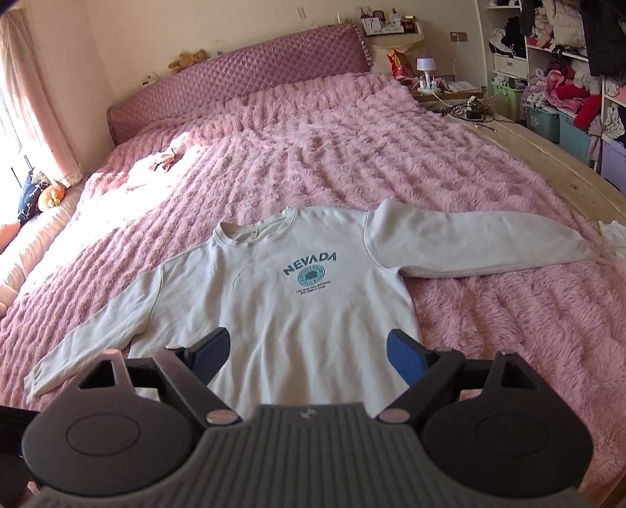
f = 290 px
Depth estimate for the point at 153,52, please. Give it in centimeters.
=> Depth: 167.6 cm.
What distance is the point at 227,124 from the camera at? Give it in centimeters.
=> The camera is 152.8 cm from the point at 227,124.
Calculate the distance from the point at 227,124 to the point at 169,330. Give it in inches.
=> They're about 55.7 in apart.
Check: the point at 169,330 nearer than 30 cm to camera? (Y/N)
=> N
